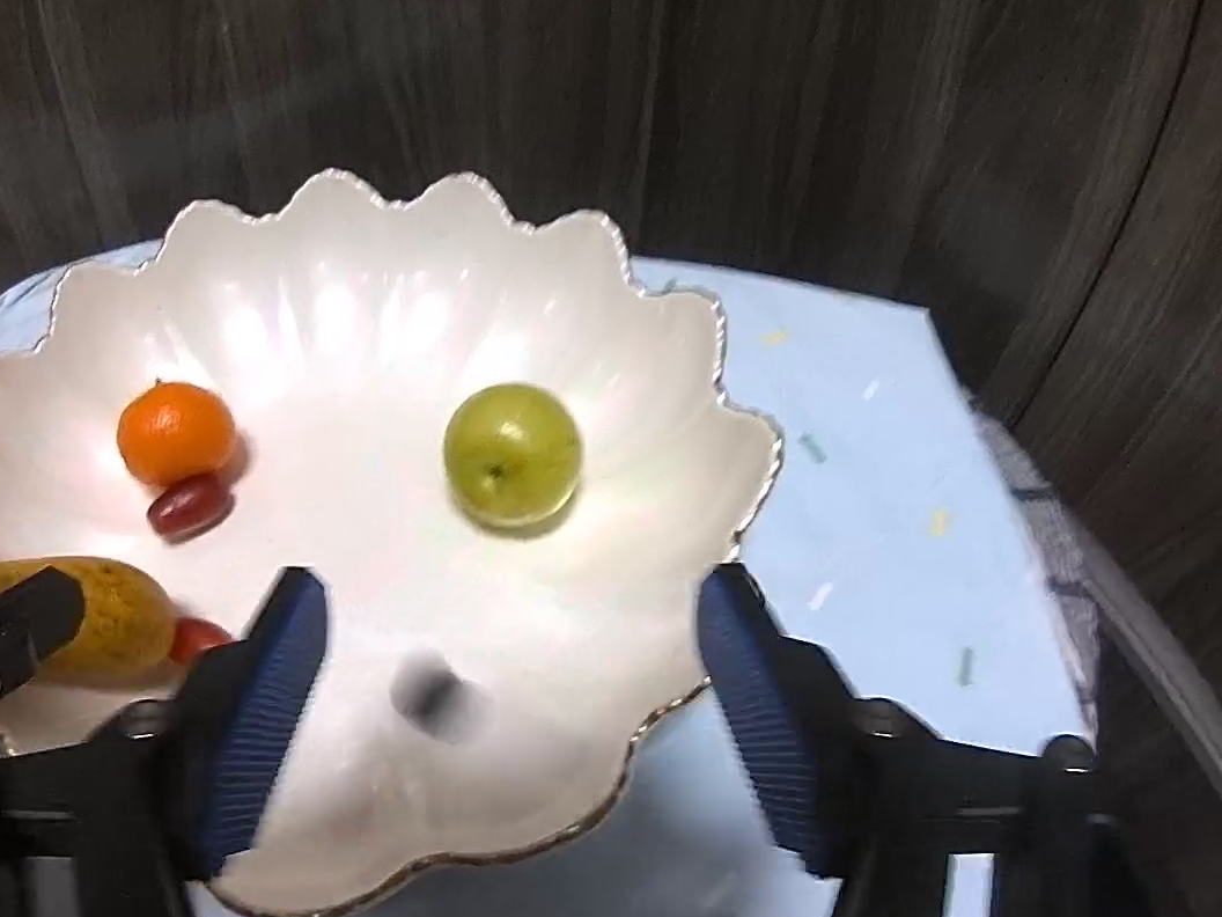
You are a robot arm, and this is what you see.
1. Width of the green fruit at 509,446 greater than 1 in?
yes
2. What's the distance to the tangerine at 175,430 from the camera position? In inches, please.
9.2 in
3. So how far is the tangerine at 175,430 from the green fruit at 509,446? In inches, please.
4.7 in
